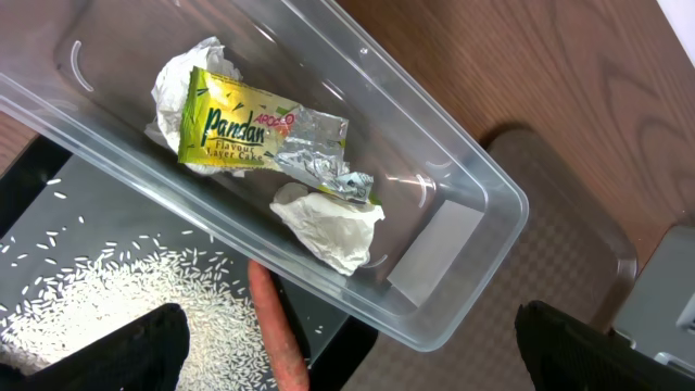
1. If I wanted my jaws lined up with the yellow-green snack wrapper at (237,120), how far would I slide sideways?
It's 0.071 metres to the left.
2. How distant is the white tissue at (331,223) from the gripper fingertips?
About 0.169 metres.
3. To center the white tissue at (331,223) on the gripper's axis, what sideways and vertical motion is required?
Move 0.013 metres to the left and 0.061 metres down.
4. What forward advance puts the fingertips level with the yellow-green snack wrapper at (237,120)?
The yellow-green snack wrapper at (237,120): 0.151 metres.
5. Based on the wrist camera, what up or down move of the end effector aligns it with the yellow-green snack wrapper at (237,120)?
Looks like 0.017 metres up.
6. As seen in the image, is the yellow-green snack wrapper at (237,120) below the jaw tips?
No.
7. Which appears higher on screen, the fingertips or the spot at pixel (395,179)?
In the photo, the spot at pixel (395,179) appears higher than the fingertips.
